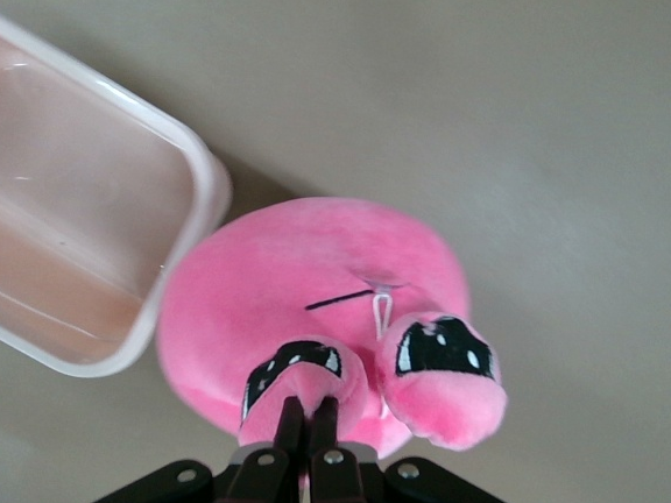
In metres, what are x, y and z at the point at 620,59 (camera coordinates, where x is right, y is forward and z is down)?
(0.283, 0.443, -0.190)

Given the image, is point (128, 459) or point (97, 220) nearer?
point (97, 220)

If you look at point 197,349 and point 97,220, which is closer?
point 197,349

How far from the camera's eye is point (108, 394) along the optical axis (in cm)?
53.9

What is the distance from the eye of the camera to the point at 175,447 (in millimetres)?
543

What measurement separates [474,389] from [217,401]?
0.386ft

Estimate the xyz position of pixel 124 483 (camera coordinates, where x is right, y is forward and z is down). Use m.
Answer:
(-0.264, 0.557, 0.290)

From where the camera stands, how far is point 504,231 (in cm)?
47.6

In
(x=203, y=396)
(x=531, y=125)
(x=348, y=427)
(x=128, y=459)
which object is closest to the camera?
(x=348, y=427)

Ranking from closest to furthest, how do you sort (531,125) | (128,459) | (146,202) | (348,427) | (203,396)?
(348,427) → (203,396) → (531,125) → (146,202) → (128,459)

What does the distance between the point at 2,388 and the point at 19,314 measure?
22.2 cm

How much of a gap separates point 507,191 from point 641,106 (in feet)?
0.51

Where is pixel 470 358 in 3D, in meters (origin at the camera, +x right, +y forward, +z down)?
(0.054, 0.180, 0.043)

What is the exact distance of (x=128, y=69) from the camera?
0.48m

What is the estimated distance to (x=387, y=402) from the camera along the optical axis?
17.7 cm

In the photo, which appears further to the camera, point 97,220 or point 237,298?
point 97,220

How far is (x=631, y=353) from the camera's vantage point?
0.48 m

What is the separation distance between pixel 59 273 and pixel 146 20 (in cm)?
28.5

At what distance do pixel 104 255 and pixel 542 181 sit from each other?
1.588ft

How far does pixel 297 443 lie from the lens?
130mm

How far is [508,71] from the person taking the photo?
1.486 ft

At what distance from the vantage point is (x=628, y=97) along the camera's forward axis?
447 millimetres

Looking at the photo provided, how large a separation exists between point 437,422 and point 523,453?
1.387ft
